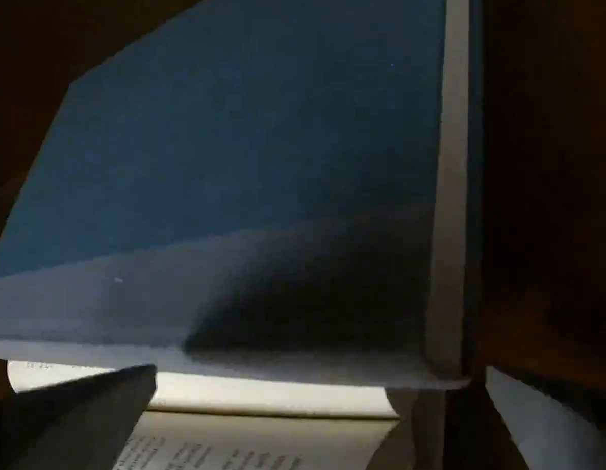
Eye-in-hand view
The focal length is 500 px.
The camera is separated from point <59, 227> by 0.202 meters.
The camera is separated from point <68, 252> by 0.187 meters.
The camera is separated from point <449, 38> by 0.122 meters.
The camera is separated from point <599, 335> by 0.120 meters.
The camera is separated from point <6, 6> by 0.235 meters.
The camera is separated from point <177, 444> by 0.150 meters.
